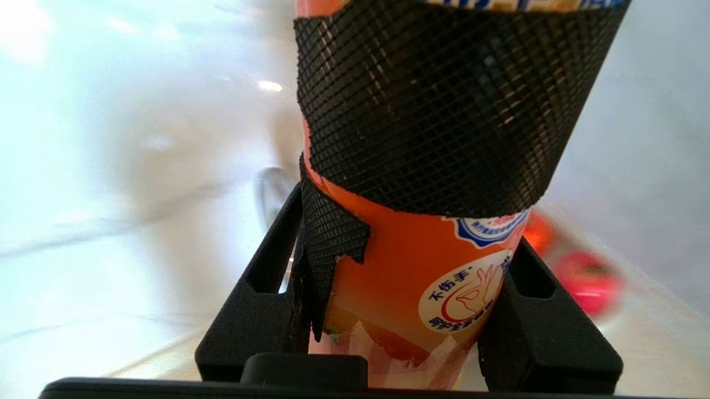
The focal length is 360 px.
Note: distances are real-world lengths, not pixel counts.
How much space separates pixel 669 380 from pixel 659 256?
15.0cm

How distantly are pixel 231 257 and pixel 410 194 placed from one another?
0.470 metres

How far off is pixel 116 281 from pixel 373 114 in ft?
1.662

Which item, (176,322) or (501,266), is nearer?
(501,266)

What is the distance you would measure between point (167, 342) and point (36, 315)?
6.44 inches

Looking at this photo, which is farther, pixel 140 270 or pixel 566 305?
pixel 140 270

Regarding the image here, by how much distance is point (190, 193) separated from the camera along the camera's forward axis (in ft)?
1.381

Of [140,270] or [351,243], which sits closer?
[351,243]

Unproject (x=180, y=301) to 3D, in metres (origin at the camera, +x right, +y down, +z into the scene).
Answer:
(-0.246, 0.137, 0.502)

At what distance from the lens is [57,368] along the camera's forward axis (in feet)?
1.598

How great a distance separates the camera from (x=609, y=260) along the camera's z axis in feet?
1.640

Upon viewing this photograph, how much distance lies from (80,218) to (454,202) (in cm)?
46.0

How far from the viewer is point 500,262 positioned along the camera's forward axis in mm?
78

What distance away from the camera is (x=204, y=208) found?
43.7 cm

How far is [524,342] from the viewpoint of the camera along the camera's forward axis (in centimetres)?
7.7

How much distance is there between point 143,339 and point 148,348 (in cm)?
2.3

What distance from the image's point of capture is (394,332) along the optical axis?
8.5cm

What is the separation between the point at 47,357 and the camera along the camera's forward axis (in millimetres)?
471

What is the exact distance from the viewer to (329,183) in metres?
0.074

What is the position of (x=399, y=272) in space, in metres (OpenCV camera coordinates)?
(0.009, 0.014, 0.076)

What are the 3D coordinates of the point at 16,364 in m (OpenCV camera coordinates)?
(-0.439, 0.209, 0.461)
